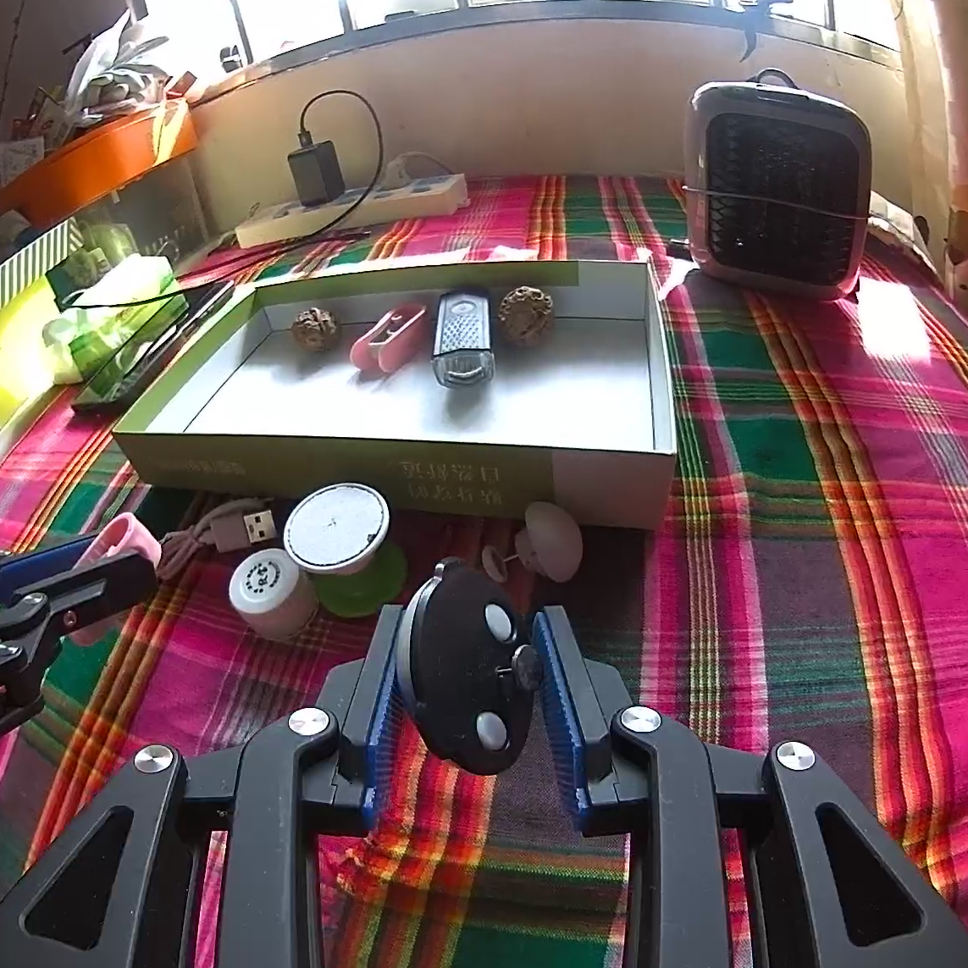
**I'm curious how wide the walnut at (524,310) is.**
0.027 meters

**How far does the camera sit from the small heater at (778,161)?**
0.210 meters

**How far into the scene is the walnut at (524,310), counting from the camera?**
0.240 meters

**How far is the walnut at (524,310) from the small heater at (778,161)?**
0.179 meters

